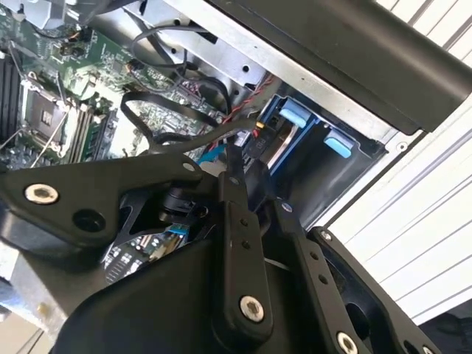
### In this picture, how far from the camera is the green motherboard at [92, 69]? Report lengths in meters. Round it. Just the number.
0.34

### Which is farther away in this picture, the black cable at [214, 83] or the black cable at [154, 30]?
black cable at [214, 83]

